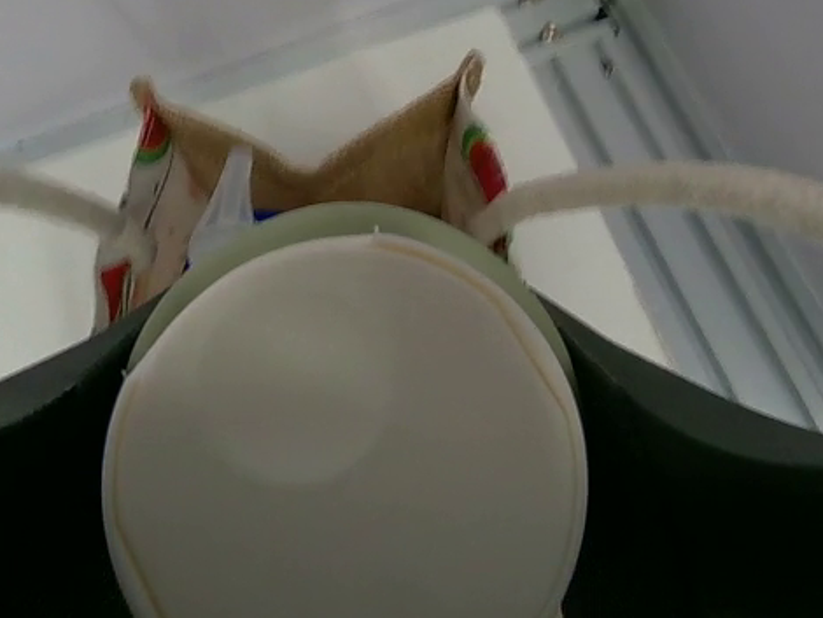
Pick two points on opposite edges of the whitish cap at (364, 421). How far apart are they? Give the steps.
Actual size: about 5.5 cm
Endpoints: (111, 421), (580, 421)
Size in the image = 580 - 111 = 469 px
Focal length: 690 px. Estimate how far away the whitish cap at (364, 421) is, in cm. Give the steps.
Distance = focal length * actual size / size in the image = 690 * 5.5 / 469 = 8.1 cm
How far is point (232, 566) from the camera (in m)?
0.075
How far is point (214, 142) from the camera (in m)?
0.238
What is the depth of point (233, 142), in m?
0.232
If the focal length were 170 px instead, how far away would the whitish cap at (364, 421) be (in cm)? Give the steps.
Distance = focal length * actual size / size in the image = 170 * 5.5 / 469 = 2.0 cm
